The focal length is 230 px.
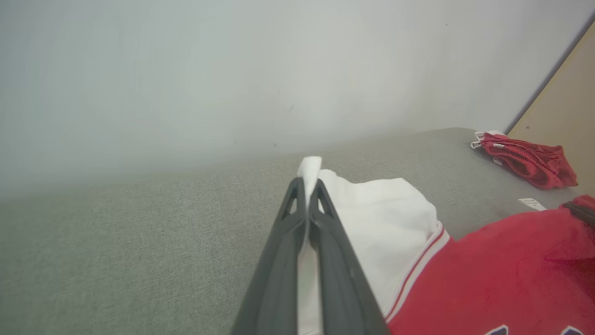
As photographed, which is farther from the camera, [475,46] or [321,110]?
[475,46]

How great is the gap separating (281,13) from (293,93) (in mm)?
142

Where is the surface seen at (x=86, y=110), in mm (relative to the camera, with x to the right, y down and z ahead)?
(-311, -76, 322)

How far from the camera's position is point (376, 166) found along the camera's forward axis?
1.118 ft

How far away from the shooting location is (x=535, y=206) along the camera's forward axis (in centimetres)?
32.7

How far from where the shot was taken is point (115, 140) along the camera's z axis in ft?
1.197

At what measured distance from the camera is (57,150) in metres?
0.335

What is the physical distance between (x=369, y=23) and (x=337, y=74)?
0.113 m

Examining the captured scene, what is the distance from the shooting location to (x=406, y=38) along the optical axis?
0.502m

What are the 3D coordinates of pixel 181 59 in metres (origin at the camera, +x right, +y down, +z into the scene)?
(-0.175, -0.154, 0.339)

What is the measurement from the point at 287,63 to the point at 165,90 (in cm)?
21.2

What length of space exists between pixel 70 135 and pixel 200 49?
238 millimetres

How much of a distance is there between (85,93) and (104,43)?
0.258 feet

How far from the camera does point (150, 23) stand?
0.975ft

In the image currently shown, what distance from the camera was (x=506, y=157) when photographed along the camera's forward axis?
403mm

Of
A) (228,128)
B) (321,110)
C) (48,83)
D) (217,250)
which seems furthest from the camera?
(321,110)

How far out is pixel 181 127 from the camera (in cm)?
40.2

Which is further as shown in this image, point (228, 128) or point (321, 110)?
point (321, 110)

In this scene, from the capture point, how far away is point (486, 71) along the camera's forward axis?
0.718 metres

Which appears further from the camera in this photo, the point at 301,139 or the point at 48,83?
the point at 301,139

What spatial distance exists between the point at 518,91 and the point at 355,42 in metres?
0.914

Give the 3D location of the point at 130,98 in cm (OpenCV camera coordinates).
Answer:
(-25.5, -9.7, 34.0)

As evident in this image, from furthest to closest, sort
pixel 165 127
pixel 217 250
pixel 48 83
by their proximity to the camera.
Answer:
1. pixel 165 127
2. pixel 48 83
3. pixel 217 250
